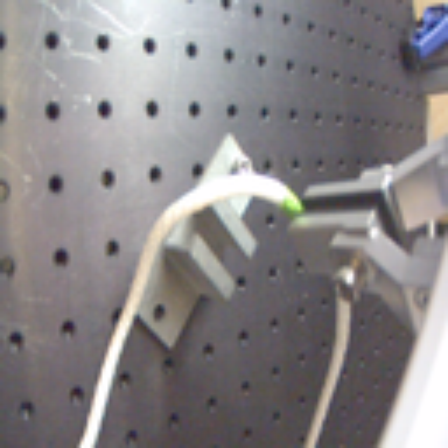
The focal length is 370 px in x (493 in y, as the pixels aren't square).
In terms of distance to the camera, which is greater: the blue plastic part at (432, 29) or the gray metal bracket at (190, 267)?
The blue plastic part

